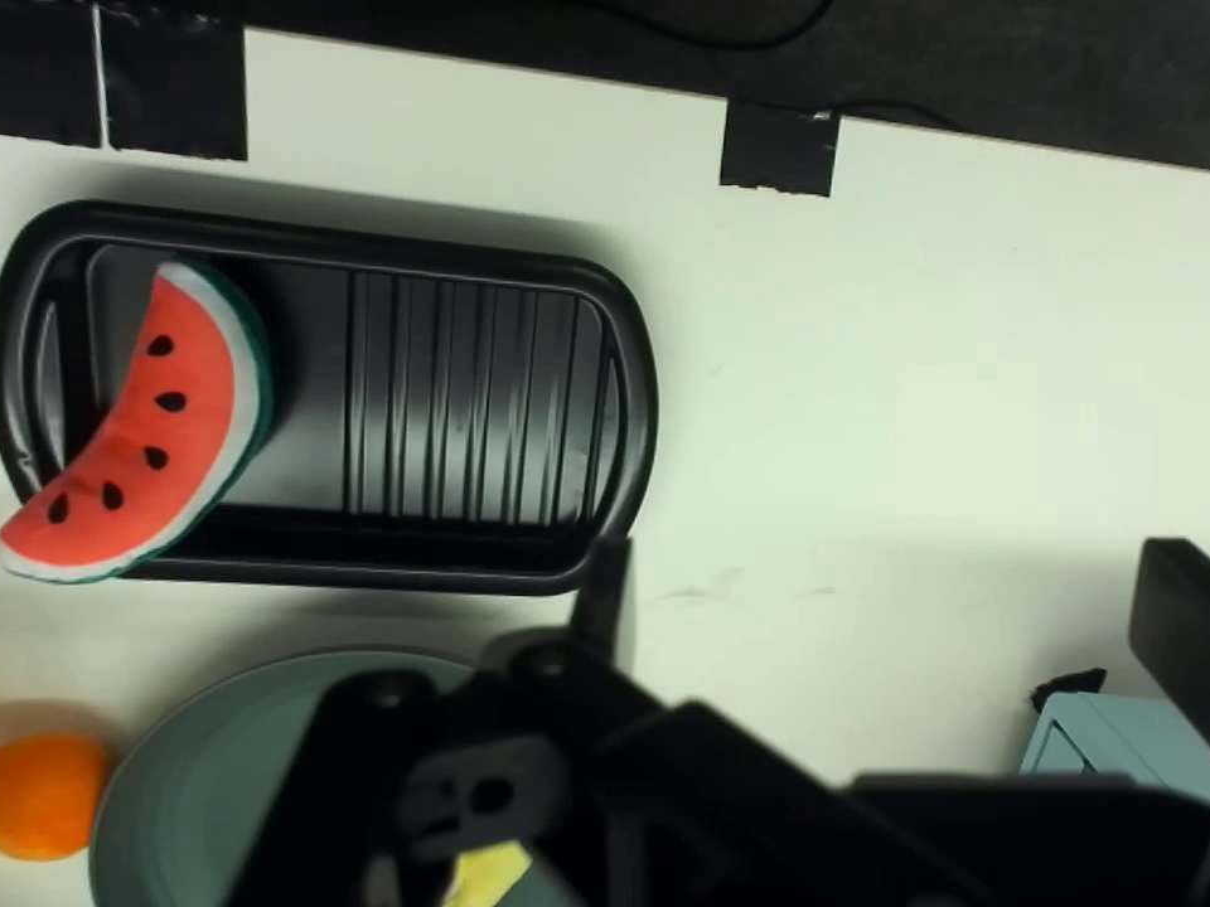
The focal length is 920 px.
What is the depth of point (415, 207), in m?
0.377
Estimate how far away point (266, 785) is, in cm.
45.7
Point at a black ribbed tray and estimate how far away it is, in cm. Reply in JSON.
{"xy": [468, 391], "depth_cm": 40.5}
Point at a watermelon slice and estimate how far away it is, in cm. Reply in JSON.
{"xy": [167, 436], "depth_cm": 34.5}
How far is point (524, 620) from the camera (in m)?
0.452
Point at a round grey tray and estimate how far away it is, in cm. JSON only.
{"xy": [252, 743], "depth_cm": 44.6}
